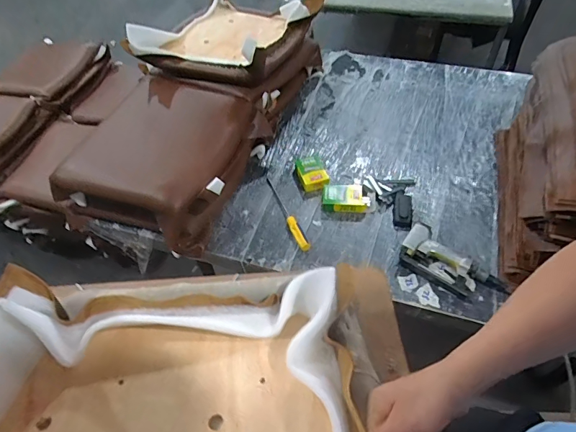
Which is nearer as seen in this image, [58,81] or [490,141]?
[490,141]

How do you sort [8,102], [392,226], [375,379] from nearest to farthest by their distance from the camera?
[375,379] < [392,226] < [8,102]

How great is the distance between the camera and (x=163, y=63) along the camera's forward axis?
127.7cm

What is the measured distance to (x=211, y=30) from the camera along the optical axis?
132.4 cm

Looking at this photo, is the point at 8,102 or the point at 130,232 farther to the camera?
the point at 8,102

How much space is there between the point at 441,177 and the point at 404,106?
0.341 meters

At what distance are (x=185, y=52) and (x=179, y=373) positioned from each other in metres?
1.071

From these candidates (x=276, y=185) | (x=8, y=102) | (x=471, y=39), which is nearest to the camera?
(x=276, y=185)

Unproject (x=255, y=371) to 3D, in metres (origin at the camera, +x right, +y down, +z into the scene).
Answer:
(-0.044, 0.210, 0.538)

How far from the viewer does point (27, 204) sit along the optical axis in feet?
5.414

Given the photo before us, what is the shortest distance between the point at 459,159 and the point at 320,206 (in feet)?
1.586

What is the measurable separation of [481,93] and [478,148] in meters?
0.277

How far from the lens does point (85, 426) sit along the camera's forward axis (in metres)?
0.505

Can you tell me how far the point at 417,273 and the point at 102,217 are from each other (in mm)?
878

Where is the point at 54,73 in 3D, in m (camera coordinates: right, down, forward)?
(-1.188, -0.727, 2.036)

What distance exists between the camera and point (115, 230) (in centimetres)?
116.0

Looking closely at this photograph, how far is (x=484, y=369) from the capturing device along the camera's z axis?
41.5 centimetres

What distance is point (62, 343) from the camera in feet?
1.762

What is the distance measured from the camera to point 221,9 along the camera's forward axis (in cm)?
152.1

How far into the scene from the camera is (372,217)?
1118 millimetres

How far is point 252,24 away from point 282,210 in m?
0.757

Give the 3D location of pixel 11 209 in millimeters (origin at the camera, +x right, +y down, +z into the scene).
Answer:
(-1156, -26, 1677)

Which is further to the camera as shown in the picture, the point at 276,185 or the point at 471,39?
the point at 471,39
